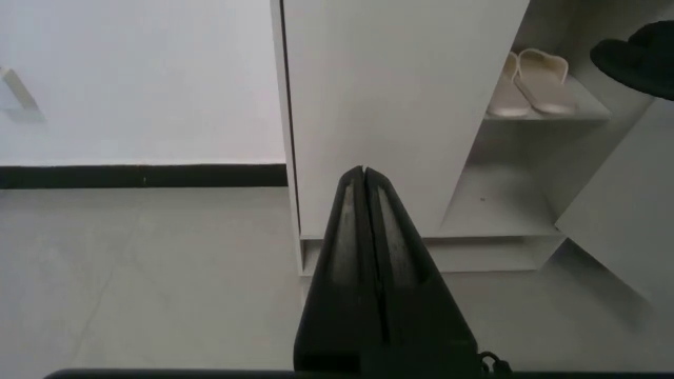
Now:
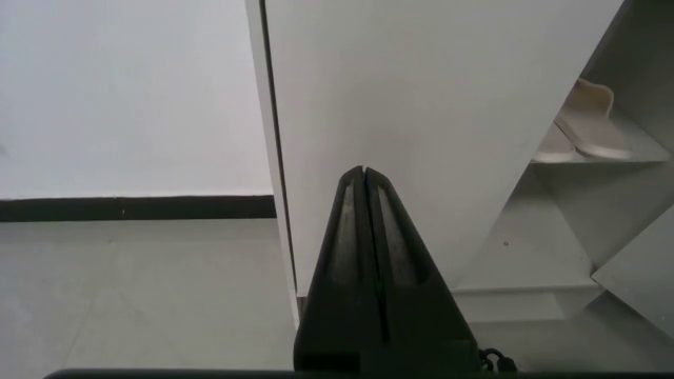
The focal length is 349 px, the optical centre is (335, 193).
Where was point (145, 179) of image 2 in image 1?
[166, 148]
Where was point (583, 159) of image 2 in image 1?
[539, 116]
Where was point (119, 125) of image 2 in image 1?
[146, 97]
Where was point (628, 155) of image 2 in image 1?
[573, 111]
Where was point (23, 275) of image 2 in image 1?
[59, 232]
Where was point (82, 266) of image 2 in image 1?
[110, 225]
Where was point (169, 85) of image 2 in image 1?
[191, 61]
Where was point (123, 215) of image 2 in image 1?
[145, 182]
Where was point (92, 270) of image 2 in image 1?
[119, 228]
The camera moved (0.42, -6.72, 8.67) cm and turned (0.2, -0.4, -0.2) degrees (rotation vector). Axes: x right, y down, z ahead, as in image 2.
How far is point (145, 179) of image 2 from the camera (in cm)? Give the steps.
In image 1: (166, 148)
Lens distortion: small
Corrected for the turn = (166, 148) rotated by (-0.2, 0.4, 0.2) degrees = (169, 149)
Shift in y = 149 − 179 = -30 px
Pixels from centre = 149 − 193 = -44 px
Depth = (focal length × move down − pixels from centre × move ahead) / shift = (349 × (-6.72) − (-44) × 8.67) / (-30) = (-2345.28 − (-381.48)) / (-30) = -1963.8 / (-30) = 65.5 cm
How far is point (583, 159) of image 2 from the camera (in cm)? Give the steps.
In image 1: (539, 116)
Lens distortion: small
Corrected for the turn = (539, 116) rotated by (-0.2, 0.4, 0.2) degrees = (542, 118)
Shift in x = 542 − 583 = -41 px
Pixels from centre = 542 − 335 = 207 px
Depth = (focal length × move right − pixels from centre × move ahead) / shift = (349 × 0.42 − 207 × 8.67) / (-41) = (146.58 − 1794.69) / (-41) = -1648.11 / (-41) = 40.2 cm
